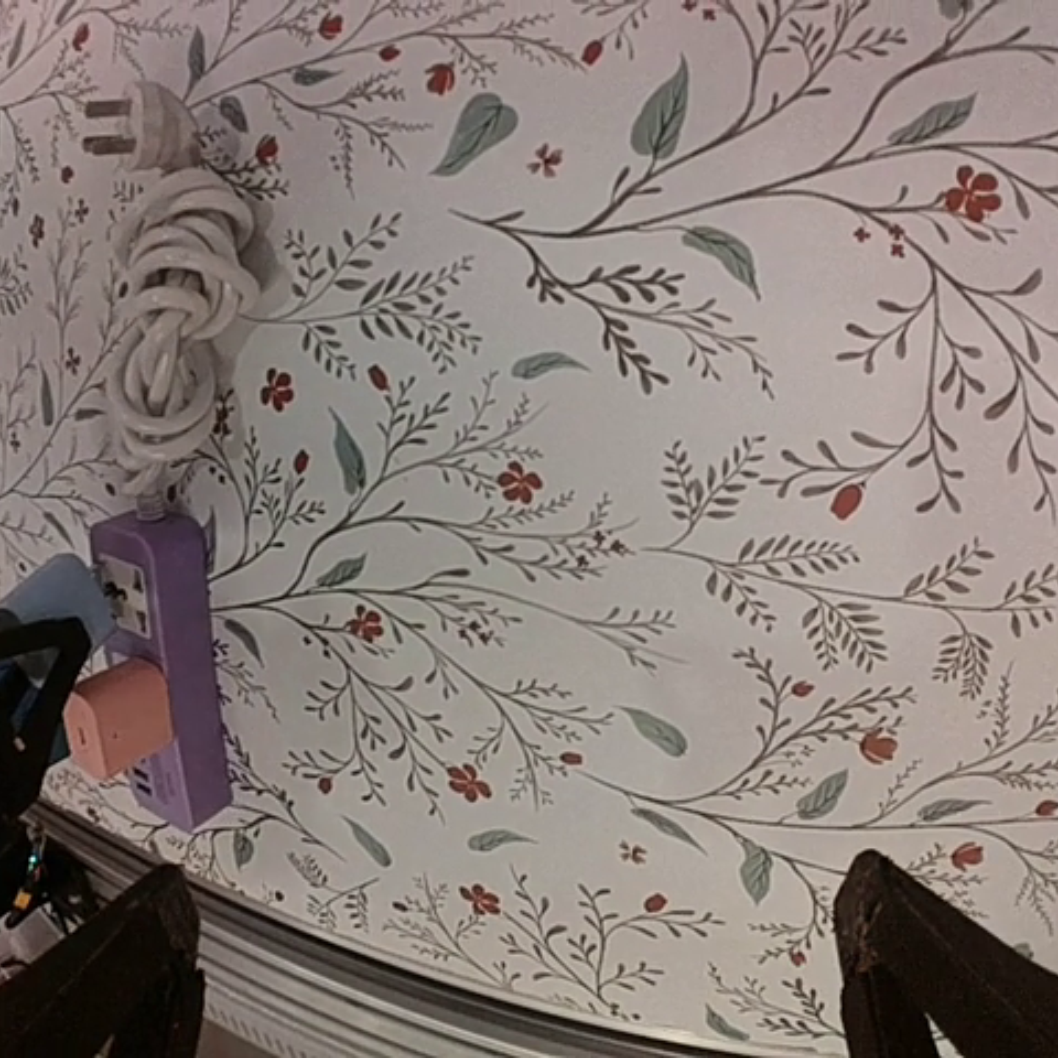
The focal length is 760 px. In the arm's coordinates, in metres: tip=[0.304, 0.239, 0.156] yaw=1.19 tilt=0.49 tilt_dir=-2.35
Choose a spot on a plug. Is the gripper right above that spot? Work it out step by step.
Plug: at (155, 133)
Going straight down, the gripper lands at: (726, 585)
Gap right in the image ≈ -0.190 m
Gap up in the image ≈ 0.158 m
Image right, in the arm's axes = (cos(yaw), sin(yaw)) = (cos(1.19), sin(1.19)) = (0.372, 0.928)
Image up, in the arm's axes = (-sin(yaw), cos(yaw)) = (-0.928, 0.372)
Move = gap right × image right + gap up × image up = -0.190 × (0.372, 0.928) + 0.158 × (-0.928, 0.372) = (-0.217, -0.118) m
Target = tip + move = (0.304, 0.239) + (-0.217, -0.118) = (0.087, 0.121) m
Length of the move = √((-0.217)² + (-0.118)²) = 0.247 m
Lined up (within 0.02 m)? 0.247 ≥ 0.02, so no
